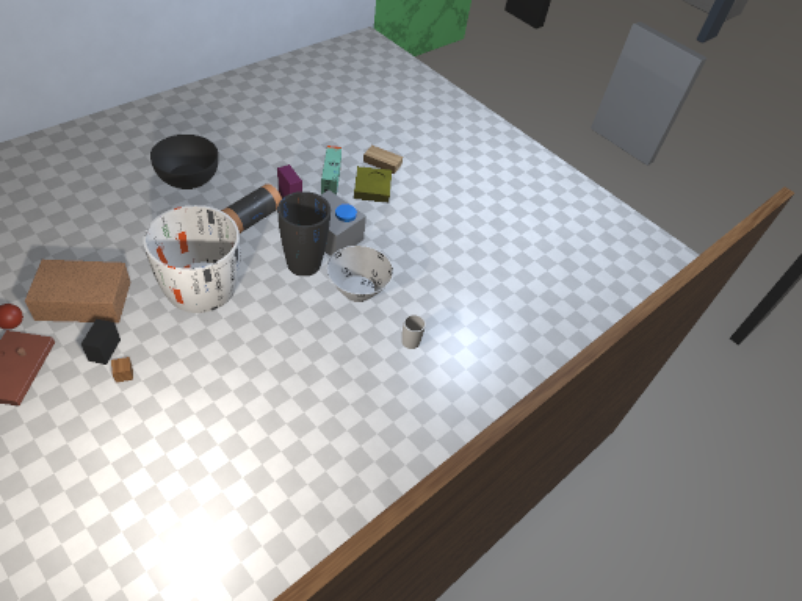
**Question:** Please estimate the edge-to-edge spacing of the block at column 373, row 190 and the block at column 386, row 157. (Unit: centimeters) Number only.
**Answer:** 1.5

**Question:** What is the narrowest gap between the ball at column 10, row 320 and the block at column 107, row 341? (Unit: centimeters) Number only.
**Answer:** 11.8

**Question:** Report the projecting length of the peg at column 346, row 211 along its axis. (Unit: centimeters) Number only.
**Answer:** 0.8

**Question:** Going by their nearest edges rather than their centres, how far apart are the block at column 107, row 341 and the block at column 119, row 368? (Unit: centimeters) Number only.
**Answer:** 1.6

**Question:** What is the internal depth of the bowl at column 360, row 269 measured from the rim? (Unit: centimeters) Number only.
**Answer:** 4.9

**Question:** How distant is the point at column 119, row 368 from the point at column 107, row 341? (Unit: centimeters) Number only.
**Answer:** 4.9

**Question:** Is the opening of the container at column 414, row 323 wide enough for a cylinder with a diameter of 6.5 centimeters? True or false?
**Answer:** false

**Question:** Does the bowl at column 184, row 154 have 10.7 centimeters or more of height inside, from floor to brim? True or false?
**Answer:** false

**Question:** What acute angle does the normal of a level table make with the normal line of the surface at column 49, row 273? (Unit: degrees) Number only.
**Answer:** 0

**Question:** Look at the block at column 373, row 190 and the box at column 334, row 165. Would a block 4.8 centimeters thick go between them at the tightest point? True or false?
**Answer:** false

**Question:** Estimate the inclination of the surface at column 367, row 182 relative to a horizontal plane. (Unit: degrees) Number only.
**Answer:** 4

